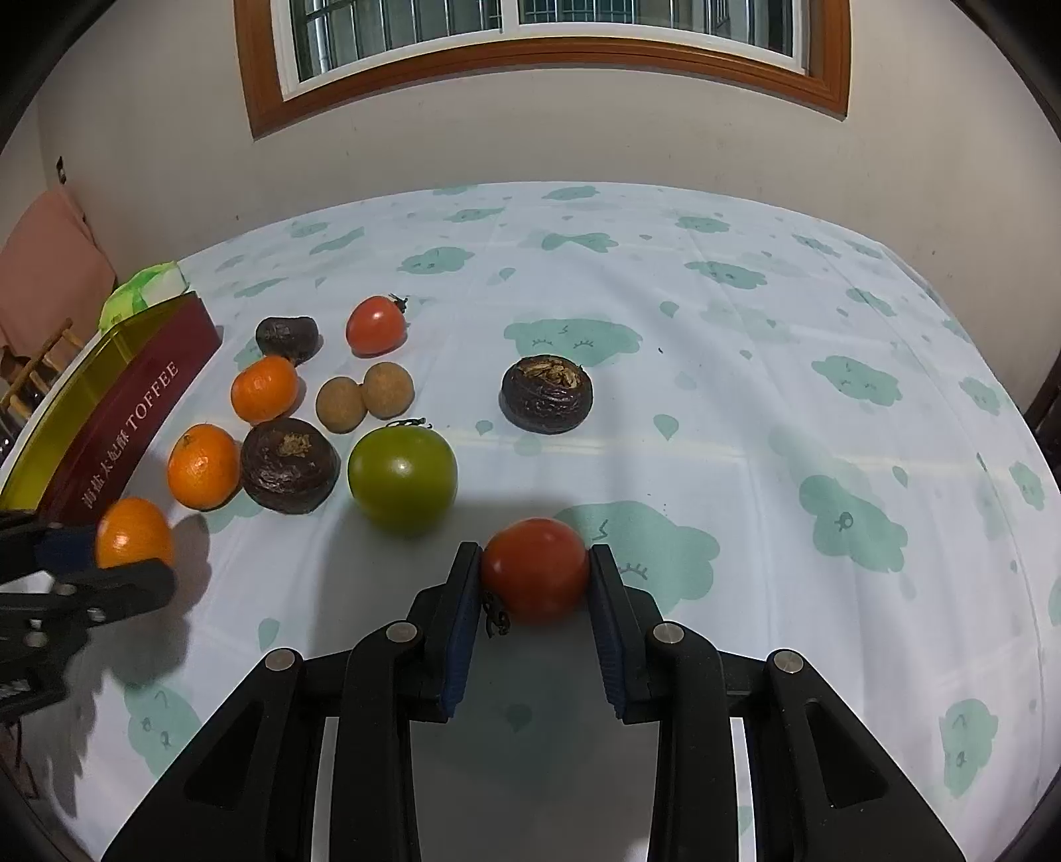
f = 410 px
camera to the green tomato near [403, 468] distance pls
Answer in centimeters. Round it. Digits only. 12
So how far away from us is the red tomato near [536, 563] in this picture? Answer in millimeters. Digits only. 105
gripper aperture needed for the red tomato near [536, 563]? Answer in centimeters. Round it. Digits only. 3
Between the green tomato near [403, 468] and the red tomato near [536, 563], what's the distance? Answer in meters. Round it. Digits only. 0.05
